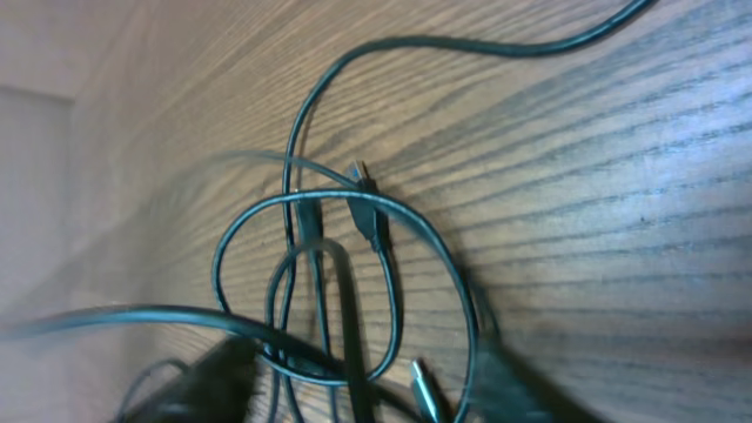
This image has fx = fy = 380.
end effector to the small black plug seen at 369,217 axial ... 9.6 centimeters
